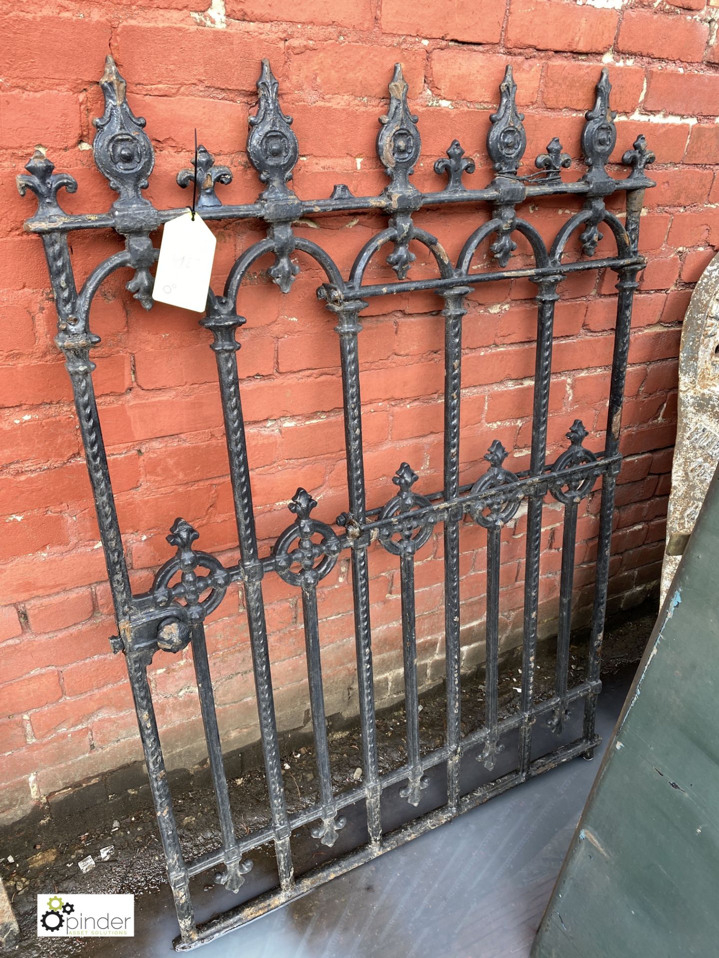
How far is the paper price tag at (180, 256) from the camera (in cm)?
109.0
